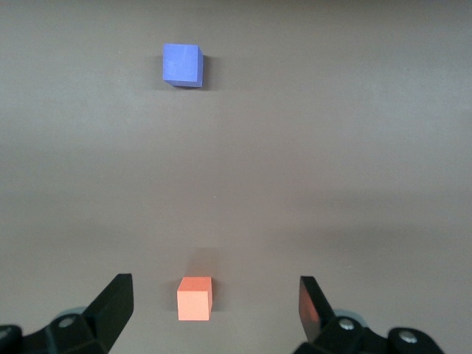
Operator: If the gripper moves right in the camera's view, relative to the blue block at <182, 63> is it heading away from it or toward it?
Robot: away from it
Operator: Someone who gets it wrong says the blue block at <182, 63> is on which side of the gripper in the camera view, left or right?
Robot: right
